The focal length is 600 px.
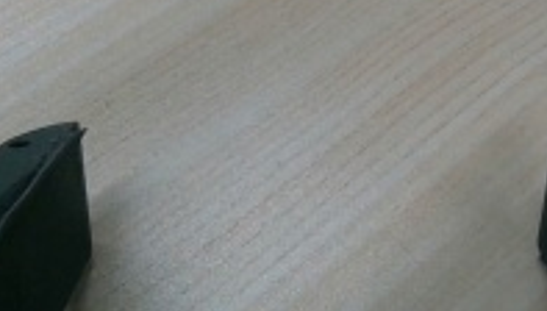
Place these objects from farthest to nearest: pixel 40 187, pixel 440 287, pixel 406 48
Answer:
pixel 406 48 > pixel 440 287 > pixel 40 187

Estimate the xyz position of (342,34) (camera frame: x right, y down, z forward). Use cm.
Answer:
(1.5, -2.6, 12.9)

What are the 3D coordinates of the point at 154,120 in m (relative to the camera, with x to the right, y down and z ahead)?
(-0.024, -0.007, 0.119)

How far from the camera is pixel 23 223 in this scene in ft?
0.23

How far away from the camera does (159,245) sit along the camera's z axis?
0.11 meters

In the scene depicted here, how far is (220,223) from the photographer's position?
111 millimetres

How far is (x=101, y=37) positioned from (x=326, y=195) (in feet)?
0.19

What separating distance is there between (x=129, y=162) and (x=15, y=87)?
3.0 centimetres

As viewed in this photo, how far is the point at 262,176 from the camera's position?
11.5cm

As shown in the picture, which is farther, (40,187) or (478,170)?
(478,170)

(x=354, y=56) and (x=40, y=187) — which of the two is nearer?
(x=40, y=187)

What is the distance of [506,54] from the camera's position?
0.13 m

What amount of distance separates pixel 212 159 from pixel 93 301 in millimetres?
33

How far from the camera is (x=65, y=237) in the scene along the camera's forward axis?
8.3 cm

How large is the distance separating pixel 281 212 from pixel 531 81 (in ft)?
0.20

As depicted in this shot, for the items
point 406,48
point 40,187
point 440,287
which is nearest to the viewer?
point 40,187

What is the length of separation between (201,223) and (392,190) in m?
0.04

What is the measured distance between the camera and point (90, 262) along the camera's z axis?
0.11 metres

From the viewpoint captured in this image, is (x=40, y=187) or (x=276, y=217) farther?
(x=276, y=217)

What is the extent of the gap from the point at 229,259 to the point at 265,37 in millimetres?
48

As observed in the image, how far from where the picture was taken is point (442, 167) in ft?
0.38

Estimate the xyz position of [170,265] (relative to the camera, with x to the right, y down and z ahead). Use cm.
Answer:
(-1.8, 1.9, 10.7)

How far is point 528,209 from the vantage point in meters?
0.11
